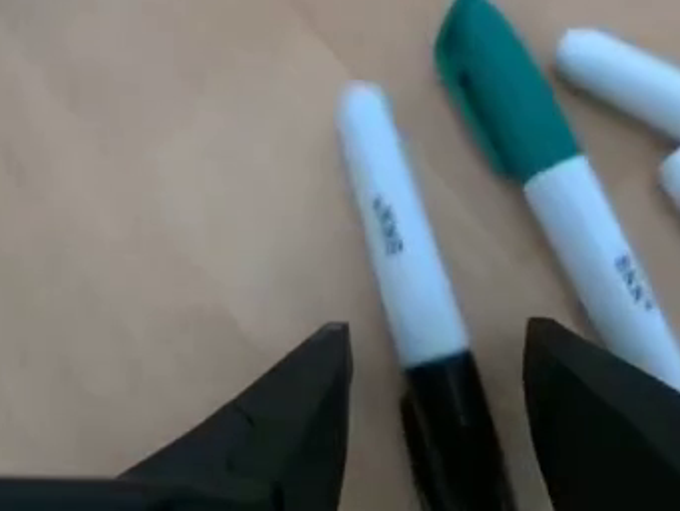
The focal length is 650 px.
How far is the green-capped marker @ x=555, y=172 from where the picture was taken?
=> Approximately 4.5 inches.
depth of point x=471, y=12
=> Approximately 4.7 inches.
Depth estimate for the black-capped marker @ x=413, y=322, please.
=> Approximately 4.4 inches.
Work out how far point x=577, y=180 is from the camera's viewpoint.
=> Approximately 4.5 inches.
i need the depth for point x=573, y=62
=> Approximately 5.0 inches.
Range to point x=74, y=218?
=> Approximately 5.2 inches.
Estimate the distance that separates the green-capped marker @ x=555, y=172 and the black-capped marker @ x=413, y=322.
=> Approximately 1.5 inches.
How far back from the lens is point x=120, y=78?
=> Approximately 5.4 inches.
